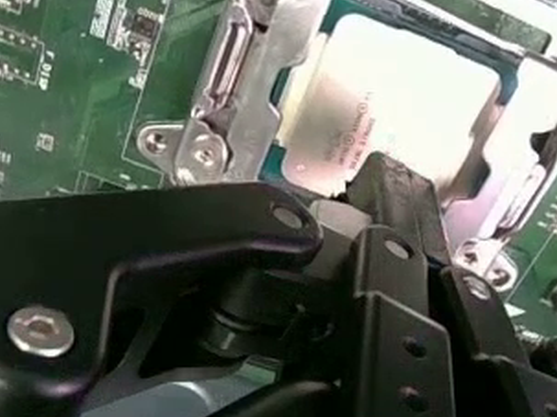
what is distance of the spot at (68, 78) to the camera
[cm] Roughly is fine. Around 18 centimetres.
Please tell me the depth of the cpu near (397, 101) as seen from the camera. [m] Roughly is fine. The depth is 0.16 metres.
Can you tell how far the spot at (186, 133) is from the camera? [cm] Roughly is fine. It's 17 centimetres away.
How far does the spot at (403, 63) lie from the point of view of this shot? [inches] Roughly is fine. The depth is 6 inches.
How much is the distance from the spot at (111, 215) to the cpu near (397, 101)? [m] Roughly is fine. It comes to 0.09 metres.
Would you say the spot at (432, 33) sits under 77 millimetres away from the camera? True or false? false
